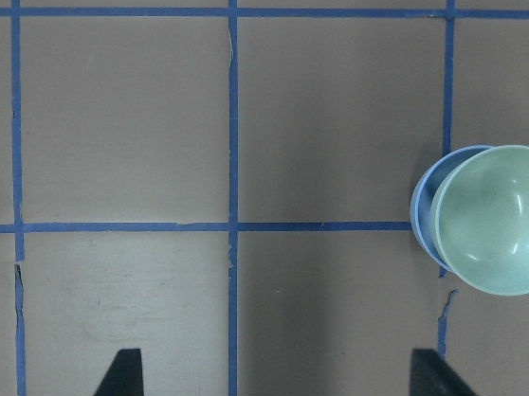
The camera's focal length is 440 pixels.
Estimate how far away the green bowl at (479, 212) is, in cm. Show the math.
Actual span ≈ 13.8 cm
Opposite edges: (479, 153), (479, 289)
Span in pixels = 289 − 153 = 136 px
Distance = focal length × actual span / span in pixels = 440 × 13.8 / 136 = 44.6 cm
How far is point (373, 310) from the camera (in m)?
0.507
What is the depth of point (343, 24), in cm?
49.1
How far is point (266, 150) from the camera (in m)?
0.498
